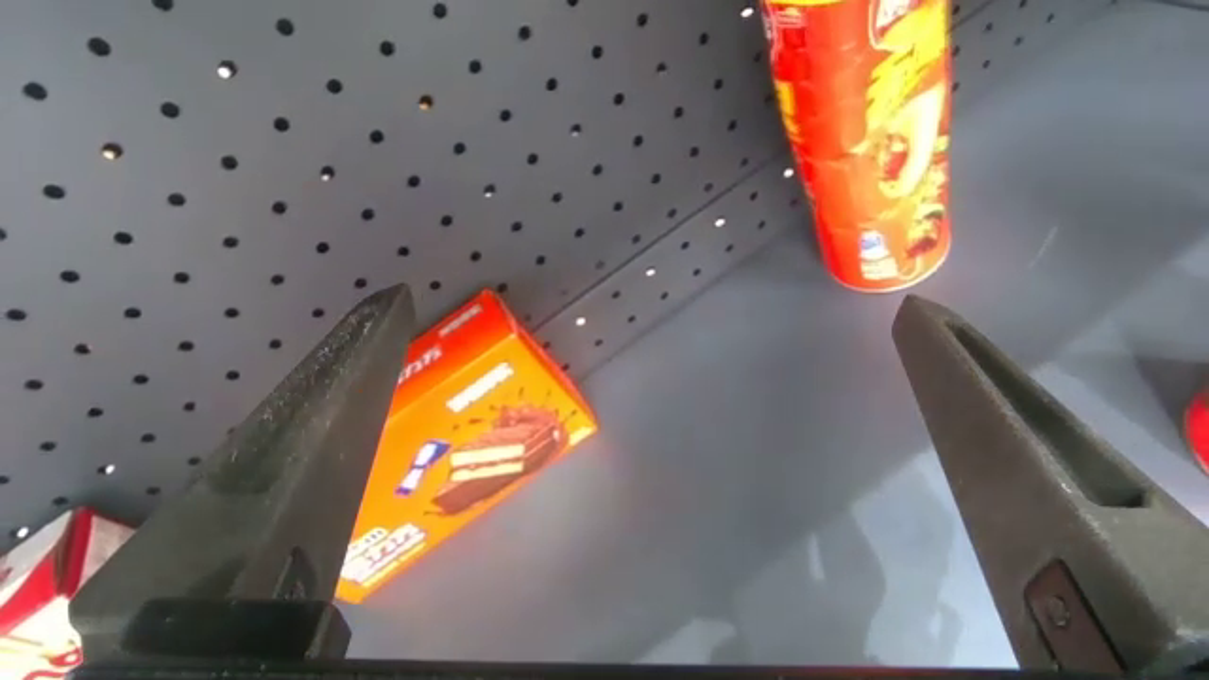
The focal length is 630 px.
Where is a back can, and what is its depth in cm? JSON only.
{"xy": [860, 133], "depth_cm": 25.9}
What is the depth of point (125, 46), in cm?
19.9
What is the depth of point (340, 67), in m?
0.231
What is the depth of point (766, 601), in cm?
26.8
